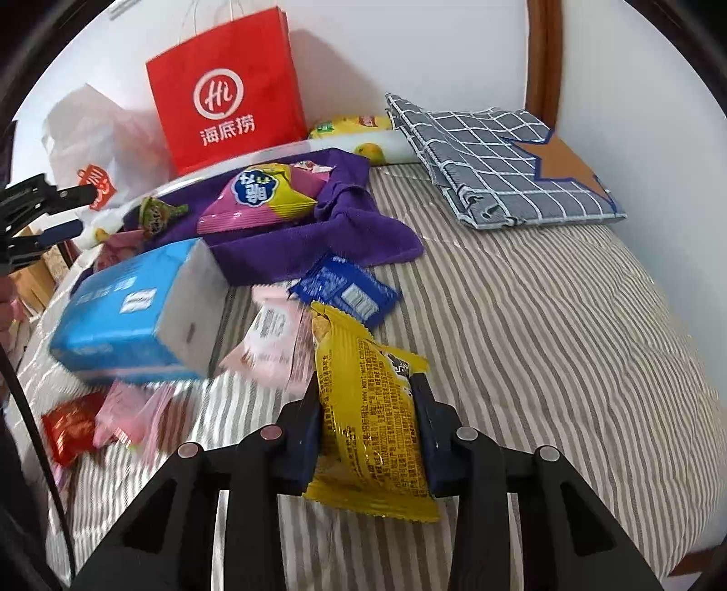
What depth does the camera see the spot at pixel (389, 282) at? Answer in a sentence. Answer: The distance from the camera to the spot at pixel (389, 282) is 19.8 centimetres.
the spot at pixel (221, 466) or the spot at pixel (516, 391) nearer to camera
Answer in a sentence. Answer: For the spot at pixel (221, 466) versus the spot at pixel (516, 391), closer to the camera is the spot at pixel (221, 466).
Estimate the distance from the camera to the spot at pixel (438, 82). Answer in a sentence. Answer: The camera is separated from the spot at pixel (438, 82) by 38.4 centimetres.
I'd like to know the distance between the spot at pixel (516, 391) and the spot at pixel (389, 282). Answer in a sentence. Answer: In the real scene, the spot at pixel (516, 391) and the spot at pixel (389, 282) are separated by 11.2 centimetres, point to point.
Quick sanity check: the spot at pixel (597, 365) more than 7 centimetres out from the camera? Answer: Yes.
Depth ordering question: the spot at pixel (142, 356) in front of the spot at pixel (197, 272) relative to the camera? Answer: Yes.
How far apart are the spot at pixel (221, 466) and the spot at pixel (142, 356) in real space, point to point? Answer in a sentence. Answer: Measured in 3D, the distance from the spot at pixel (221, 466) to the spot at pixel (142, 356) is 10.7 centimetres.
